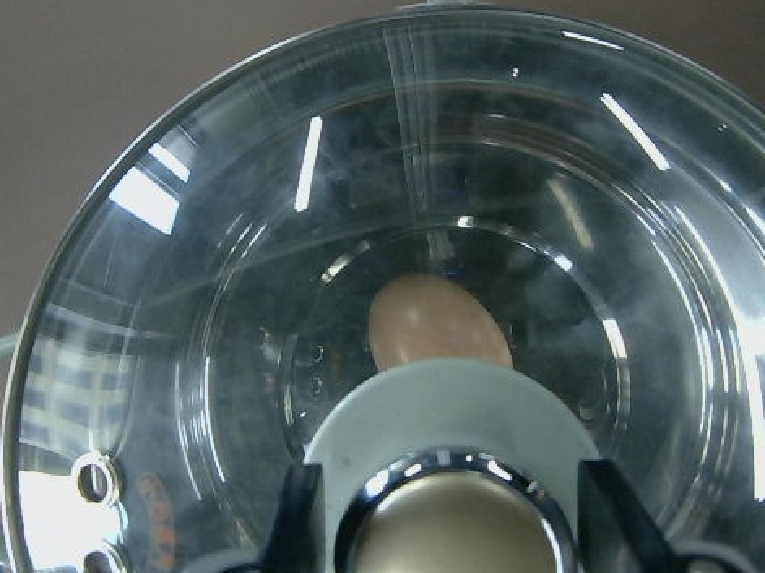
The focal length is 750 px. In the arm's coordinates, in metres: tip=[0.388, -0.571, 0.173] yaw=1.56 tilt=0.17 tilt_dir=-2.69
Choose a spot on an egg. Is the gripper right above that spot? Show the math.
Egg: at (426, 318)
Going straight down, the gripper lands at: (448, 502)
Gap right in the image: about -0.008 m
Gap up in the image: about 0.033 m
Image right, in the arm's axes = (cos(yaw), sin(yaw)) = (cos(1.56), sin(1.56)) = (0.011, 1.000)
Image up, in the arm's axes = (-sin(yaw), cos(yaw)) = (-1.000, 0.011)
Move = gap right * image right + gap up * image up = -0.008 * (0.011, 1.000) + 0.033 * (-1.000, 0.011) = (-0.033, -0.008) m
New position = tip + move = (0.388, -0.571) + (-0.033, -0.008) = (0.355, -0.579) m
Length of the move = sqrt((-0.033)^2 + (-0.008)^2) = 0.034 m
Lined up (within 0.02 m)? 0.034 >= 0.02, so no
